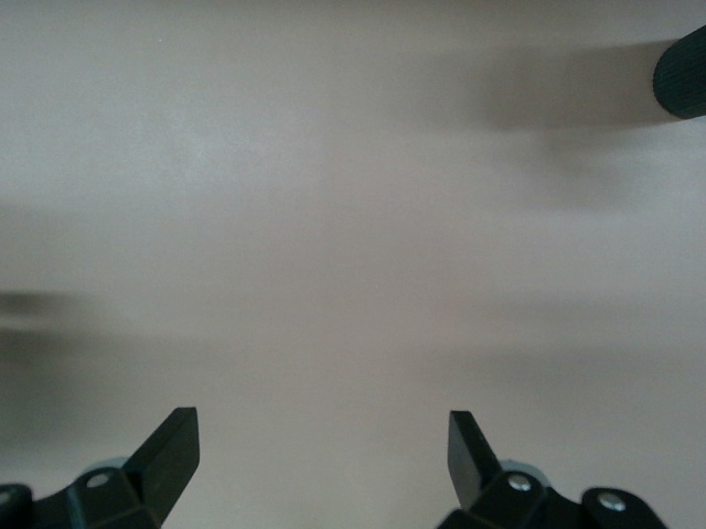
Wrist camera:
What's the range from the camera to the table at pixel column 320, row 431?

60.9 centimetres.

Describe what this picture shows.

Two black gripper fingers reach in from the bottom over a plain, pale surface, with a dark ridged object partly in view at the top right and soft shadows on the surface.

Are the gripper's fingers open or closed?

The gripper's fingers are open.

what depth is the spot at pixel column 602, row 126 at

52.8 centimetres.

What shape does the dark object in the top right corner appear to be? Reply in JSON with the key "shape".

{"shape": "cylinder"}

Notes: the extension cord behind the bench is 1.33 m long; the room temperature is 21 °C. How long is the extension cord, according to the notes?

1.33 m

